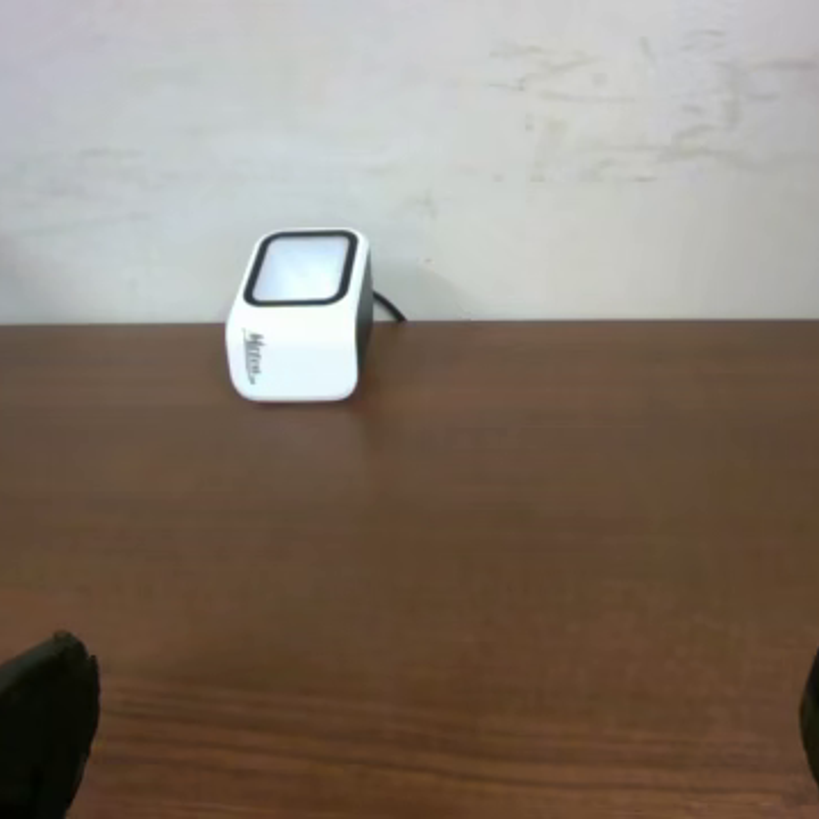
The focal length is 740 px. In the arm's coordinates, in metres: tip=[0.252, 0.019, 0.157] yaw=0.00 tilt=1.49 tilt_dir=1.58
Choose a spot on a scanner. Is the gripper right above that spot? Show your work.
Scanner: pixel (301, 317)
Where the gripper would land: below the image
Offset right in the image: about -0.106 m
Offset up in the image: about 0.395 m
Image right, in the arm's axes = (cos(yaw), sin(yaw)) = (cos(0.00), sin(0.00)) = (1.000, 0.000)
Image up, in the arm's axes = (-sin(yaw), cos(yaw)) = (0.000, 1.000)
Move = offset right * image right + offset up * image up = -0.106 * (1.000, 0.000) + 0.395 * (0.000, 1.000) = (-0.106, 0.395) m
Target = tip + move = (0.252, 0.019) + (-0.106, 0.395) = (0.146, 0.414) m
Length of the move = sqrt((-0.106)^2 + 0.395^2) = 0.409 m
Lined up (within 0.02 m)? 0.409 >= 0.02, so no
